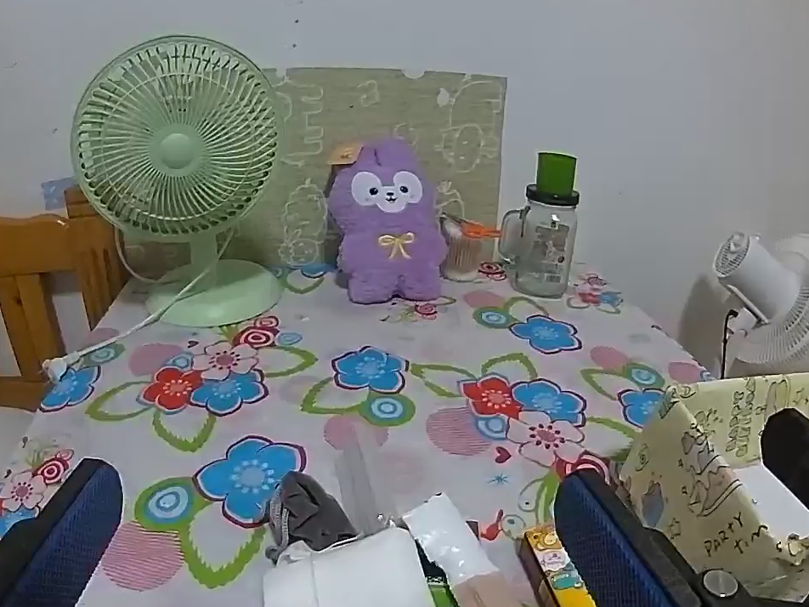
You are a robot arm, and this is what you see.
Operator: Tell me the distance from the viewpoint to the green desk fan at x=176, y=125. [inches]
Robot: 17.8 in
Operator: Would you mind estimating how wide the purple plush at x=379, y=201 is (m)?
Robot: 0.122 m
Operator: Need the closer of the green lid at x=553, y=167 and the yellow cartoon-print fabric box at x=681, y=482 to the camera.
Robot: the yellow cartoon-print fabric box
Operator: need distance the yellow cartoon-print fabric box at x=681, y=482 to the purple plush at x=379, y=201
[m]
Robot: 0.475 m
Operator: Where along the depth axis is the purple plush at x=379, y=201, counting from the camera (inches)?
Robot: 25.0 in
